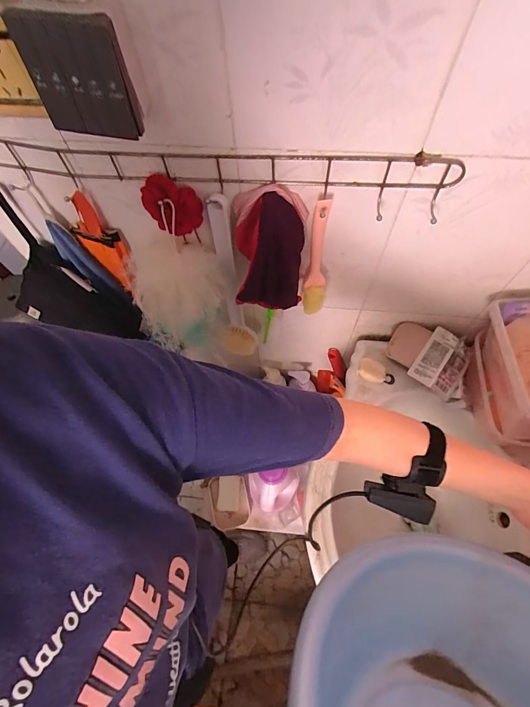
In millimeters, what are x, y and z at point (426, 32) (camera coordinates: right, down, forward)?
(126, -252, 279)

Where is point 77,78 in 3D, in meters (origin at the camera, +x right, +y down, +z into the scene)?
(-0.160, -0.234, 0.303)

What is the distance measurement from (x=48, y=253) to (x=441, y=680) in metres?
0.797

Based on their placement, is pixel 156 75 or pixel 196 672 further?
pixel 196 672

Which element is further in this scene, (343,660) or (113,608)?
(343,660)

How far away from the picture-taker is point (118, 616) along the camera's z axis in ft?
0.681

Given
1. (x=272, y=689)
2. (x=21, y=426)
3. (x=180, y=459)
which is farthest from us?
(x=272, y=689)

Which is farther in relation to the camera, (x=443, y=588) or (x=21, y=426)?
(x=443, y=588)

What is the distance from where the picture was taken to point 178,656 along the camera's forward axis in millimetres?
304

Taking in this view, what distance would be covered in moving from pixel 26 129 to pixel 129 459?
40.7cm

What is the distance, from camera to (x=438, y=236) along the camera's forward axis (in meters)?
0.457

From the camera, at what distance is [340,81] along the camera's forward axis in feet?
1.008

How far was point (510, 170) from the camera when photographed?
0.369 meters

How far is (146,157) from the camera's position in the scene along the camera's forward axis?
401mm

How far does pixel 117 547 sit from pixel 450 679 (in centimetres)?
47.5

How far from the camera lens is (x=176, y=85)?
33.6cm

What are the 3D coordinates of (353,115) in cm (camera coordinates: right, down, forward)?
(8.4, -22.5, 33.5)

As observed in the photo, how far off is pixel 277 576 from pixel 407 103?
128.9 centimetres

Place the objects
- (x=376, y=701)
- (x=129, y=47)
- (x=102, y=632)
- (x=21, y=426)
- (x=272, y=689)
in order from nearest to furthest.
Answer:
(x=21, y=426)
(x=102, y=632)
(x=129, y=47)
(x=376, y=701)
(x=272, y=689)

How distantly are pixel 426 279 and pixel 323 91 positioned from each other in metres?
0.313

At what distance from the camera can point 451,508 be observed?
2.180 feet

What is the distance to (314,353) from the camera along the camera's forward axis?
77.2cm

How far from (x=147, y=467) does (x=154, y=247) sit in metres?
0.350
